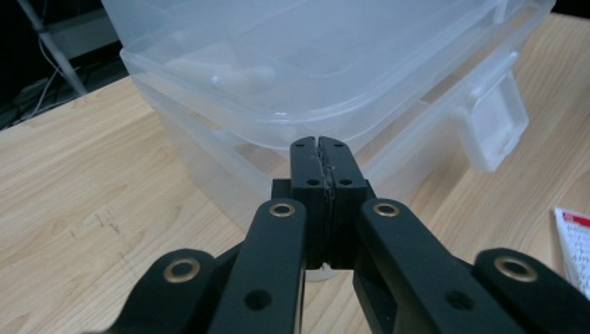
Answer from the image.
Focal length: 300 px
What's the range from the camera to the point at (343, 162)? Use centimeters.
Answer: 9.7 cm
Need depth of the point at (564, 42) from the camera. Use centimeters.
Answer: 40.8 cm
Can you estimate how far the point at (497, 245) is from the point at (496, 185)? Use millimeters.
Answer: 59 mm
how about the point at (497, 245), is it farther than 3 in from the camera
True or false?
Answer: true
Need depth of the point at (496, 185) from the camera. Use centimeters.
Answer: 24.9 cm
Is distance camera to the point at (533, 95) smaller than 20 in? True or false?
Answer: true
